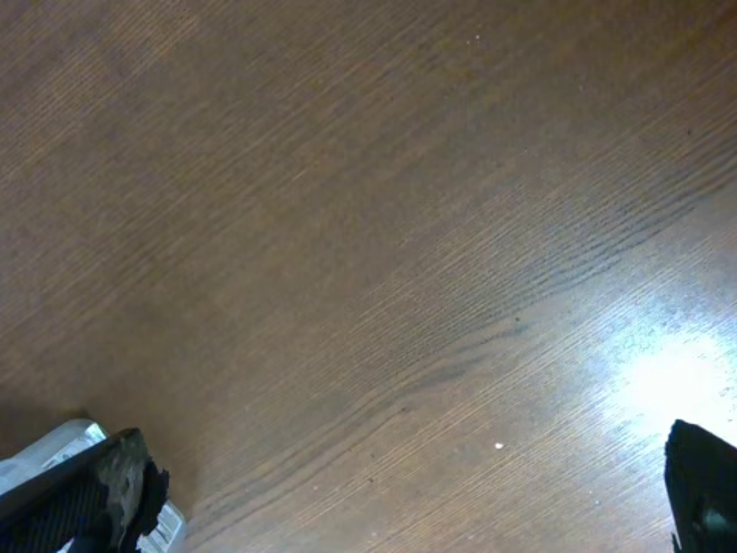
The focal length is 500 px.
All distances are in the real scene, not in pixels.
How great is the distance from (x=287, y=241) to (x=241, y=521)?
0.202 m

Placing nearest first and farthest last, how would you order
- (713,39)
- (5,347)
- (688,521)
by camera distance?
(688,521), (713,39), (5,347)

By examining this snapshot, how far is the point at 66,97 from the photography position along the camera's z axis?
1.026 feet

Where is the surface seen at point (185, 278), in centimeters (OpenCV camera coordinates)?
(-11.9, 0.2, 32.9)

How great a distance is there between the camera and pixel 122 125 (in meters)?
0.315

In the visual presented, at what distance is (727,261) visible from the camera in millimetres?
322

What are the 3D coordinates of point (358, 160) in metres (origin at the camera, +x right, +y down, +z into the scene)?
(-0.006, -0.073, 0.316)

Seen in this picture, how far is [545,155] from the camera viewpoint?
0.313 meters

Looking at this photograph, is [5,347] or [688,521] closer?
[688,521]

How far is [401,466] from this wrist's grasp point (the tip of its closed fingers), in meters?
0.272

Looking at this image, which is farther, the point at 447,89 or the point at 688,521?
the point at 447,89

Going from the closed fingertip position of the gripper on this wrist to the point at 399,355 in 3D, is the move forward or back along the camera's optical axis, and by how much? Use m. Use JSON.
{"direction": "forward", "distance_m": 0.240}

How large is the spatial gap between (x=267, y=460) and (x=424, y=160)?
22.9cm

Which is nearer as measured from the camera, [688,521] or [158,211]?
[688,521]

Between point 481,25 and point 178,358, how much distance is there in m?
0.289

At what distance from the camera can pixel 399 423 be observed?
0.343m

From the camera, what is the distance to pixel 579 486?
349mm

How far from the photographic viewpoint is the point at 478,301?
329mm

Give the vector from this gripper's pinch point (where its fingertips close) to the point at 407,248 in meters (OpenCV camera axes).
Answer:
(0.022, -0.053, 0.229)

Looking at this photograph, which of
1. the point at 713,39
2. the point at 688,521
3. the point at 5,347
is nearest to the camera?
the point at 688,521

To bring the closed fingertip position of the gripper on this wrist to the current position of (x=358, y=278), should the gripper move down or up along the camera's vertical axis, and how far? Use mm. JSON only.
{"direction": "up", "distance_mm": 33}

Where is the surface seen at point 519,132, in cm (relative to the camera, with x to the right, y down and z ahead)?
(9.6, -9.1, 31.2)

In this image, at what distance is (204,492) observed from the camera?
0.353m

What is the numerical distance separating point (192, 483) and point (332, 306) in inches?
6.31

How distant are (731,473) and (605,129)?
28.7 cm

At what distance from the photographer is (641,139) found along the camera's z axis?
1.020ft

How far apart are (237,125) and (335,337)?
0.149 meters
